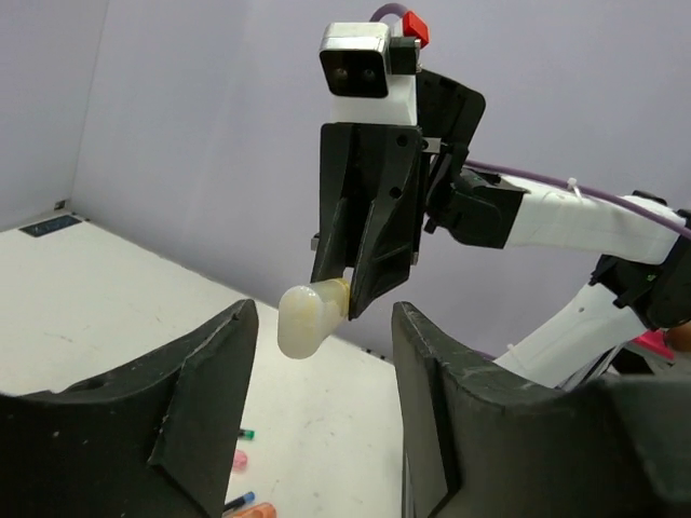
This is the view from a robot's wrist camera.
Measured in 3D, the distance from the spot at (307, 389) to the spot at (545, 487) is 24.1 in.
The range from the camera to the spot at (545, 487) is 1.8 in.
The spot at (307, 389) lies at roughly 24.9 in from the camera.
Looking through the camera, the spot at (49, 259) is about 25.6 in away.
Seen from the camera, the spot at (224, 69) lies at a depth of 28.4 in.
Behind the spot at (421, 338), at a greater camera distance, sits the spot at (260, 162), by 26.1 in.
